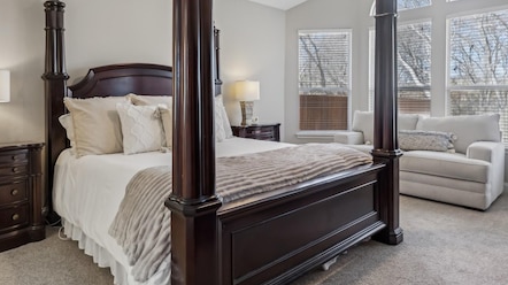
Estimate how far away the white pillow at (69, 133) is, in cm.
305.3
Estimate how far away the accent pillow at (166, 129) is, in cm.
305.7
